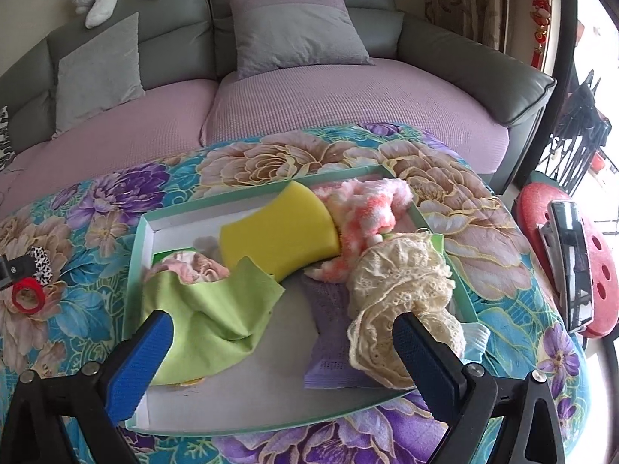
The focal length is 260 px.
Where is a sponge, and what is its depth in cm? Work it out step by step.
Pixel: (291, 233)
Edge pixels: (223, 259), (328, 212)
Size in the image = √((328 − 223)² + (259 − 212)²) = 115 px
Physical size ≈ 9.6 cm
Distance = focal length × physical size / size in the image = 260 × 9.6 / 115 = 21.7 cm
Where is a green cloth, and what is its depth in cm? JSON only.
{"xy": [219, 318], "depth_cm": 18.2}
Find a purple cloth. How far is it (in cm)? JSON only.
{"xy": [329, 369], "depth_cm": 16.3}
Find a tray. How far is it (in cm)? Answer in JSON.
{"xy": [260, 394], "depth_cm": 17.6}
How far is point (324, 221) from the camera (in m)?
0.203
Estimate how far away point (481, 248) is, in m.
0.213
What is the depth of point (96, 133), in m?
0.535
